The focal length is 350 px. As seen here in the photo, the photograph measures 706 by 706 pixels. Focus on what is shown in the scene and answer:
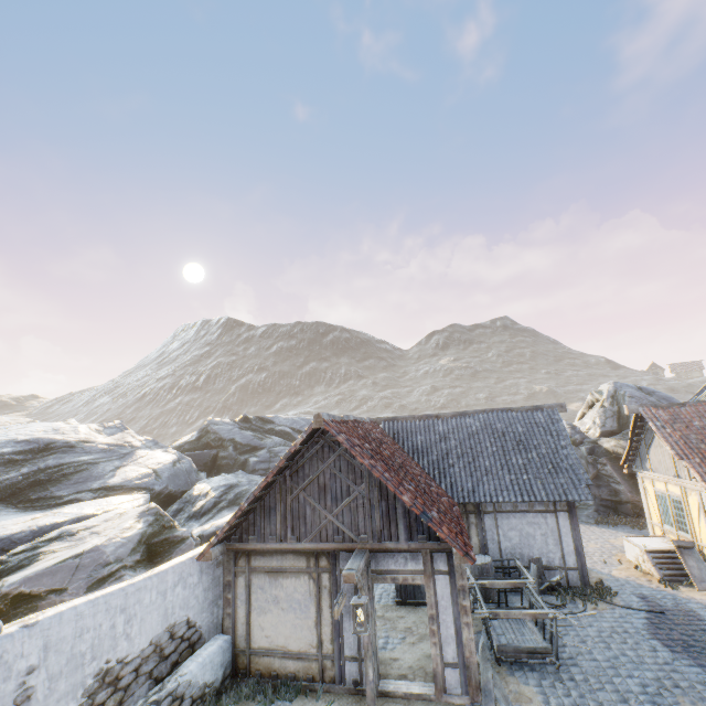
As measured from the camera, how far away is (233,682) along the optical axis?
8070 millimetres

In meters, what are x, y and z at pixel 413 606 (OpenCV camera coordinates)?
(1.93, 8.11, 11.30)

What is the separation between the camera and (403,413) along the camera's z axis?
7194 centimetres

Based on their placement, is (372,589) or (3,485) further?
(3,485)

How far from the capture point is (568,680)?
25.3 feet

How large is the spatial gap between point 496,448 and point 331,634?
8423 millimetres

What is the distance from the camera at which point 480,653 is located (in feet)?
28.3

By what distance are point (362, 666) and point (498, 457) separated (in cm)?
796

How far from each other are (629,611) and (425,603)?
19.0 ft

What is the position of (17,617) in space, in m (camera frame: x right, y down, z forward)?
(-8.10, 6.37, 8.52)

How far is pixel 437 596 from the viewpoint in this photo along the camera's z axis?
777 centimetres

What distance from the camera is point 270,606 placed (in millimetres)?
8461

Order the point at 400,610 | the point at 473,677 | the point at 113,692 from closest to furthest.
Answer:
1. the point at 113,692
2. the point at 473,677
3. the point at 400,610

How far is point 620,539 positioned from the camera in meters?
15.9

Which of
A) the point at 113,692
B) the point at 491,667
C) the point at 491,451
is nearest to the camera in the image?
the point at 113,692

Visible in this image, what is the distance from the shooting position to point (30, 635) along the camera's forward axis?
5.45 meters

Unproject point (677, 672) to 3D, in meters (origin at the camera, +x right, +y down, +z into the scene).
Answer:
(7.13, 7.00, 7.74)

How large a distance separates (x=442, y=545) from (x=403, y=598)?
212 inches

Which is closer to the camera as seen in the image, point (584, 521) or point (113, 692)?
point (113, 692)

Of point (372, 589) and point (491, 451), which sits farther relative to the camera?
point (491, 451)

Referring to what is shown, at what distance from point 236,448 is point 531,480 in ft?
67.2

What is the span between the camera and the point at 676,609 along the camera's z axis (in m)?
10.1

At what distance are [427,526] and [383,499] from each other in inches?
43.8
